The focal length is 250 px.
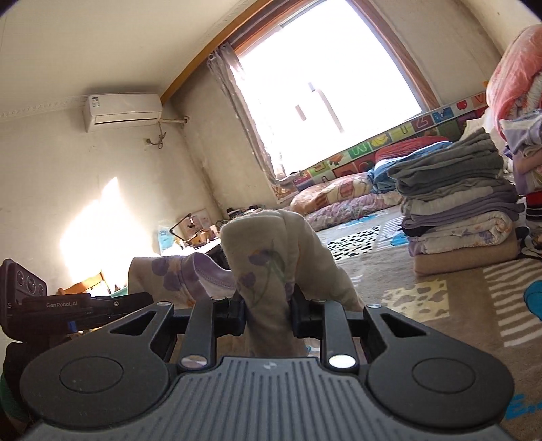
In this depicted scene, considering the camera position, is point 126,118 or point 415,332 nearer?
point 415,332

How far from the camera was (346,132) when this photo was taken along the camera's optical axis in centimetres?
178.2

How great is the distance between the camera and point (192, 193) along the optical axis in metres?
2.43

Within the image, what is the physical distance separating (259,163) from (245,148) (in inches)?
12.79

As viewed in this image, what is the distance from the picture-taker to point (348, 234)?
3.614 ft

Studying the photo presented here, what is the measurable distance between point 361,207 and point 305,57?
54.30 inches

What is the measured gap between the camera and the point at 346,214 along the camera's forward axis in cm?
136.7

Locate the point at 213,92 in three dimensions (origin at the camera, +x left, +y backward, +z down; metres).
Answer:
(0.537, -2.194, -1.340)

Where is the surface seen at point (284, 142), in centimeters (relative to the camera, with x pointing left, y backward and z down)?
(-13.5, -202.1, -71.5)

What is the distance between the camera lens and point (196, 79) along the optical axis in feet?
7.40

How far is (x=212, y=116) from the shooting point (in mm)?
2283

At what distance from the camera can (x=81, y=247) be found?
1491 mm

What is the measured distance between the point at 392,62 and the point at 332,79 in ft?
1.68

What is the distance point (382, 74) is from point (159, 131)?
7.094ft

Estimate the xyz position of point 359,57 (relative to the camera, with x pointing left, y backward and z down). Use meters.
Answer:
(-0.710, -1.532, -1.326)

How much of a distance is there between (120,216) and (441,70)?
265.1 centimetres

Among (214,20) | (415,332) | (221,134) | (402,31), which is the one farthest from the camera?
(221,134)

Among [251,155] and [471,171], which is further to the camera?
[251,155]

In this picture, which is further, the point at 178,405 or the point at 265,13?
the point at 265,13

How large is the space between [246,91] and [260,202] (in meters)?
1.00

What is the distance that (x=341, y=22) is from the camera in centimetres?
147.2

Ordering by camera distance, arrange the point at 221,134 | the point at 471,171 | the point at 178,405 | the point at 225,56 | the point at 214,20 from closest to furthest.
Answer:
1. the point at 178,405
2. the point at 471,171
3. the point at 214,20
4. the point at 225,56
5. the point at 221,134

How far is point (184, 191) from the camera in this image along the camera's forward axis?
236.7 cm
